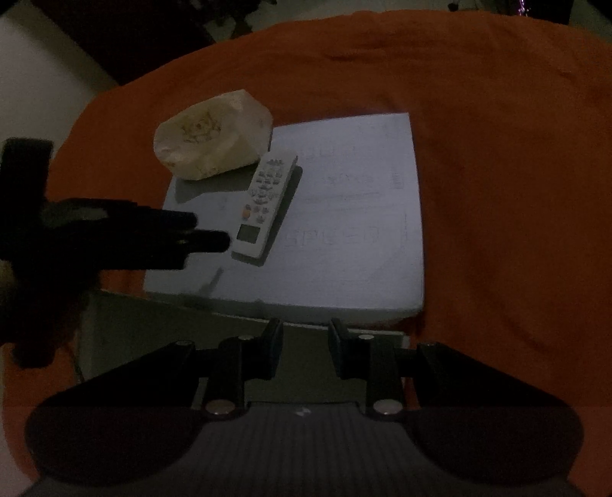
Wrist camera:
Point (509, 254) appears at a camera distance of 0.242 m.
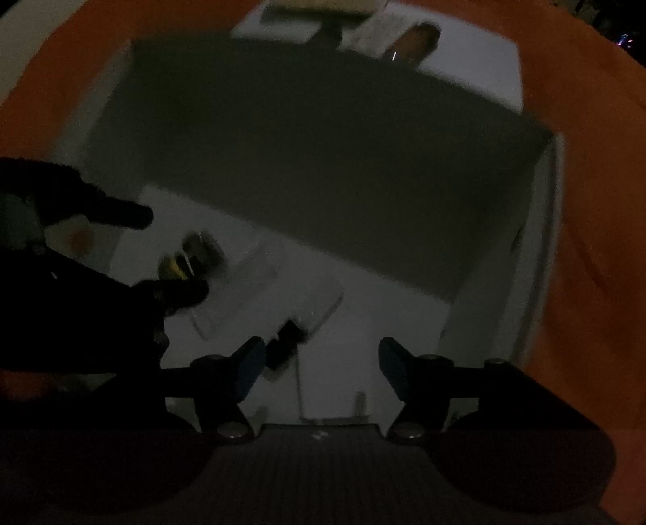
Point (103, 229) appears at a camera distance of 0.271 m.
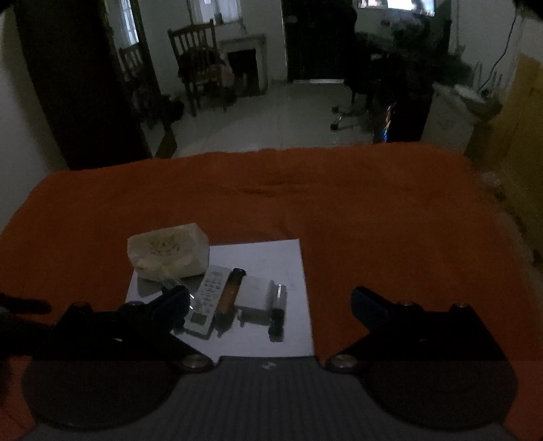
Point (97, 181) appears at a camera distance of 0.826 m.
